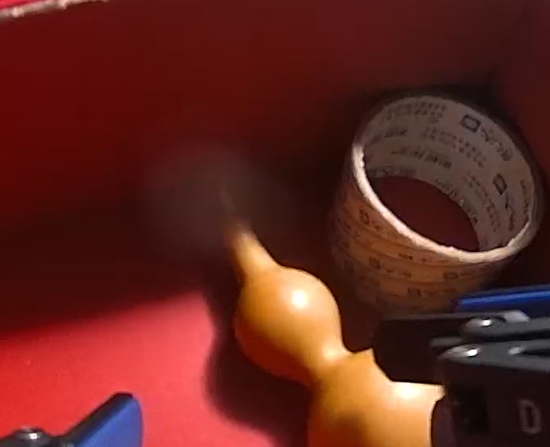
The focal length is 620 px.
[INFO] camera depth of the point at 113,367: 25 cm
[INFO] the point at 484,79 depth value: 27 cm
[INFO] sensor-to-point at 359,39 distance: 23 cm
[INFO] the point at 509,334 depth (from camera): 12 cm
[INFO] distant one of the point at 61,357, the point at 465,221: the point at 465,221
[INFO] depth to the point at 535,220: 23 cm
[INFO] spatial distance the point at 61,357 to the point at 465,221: 20 cm
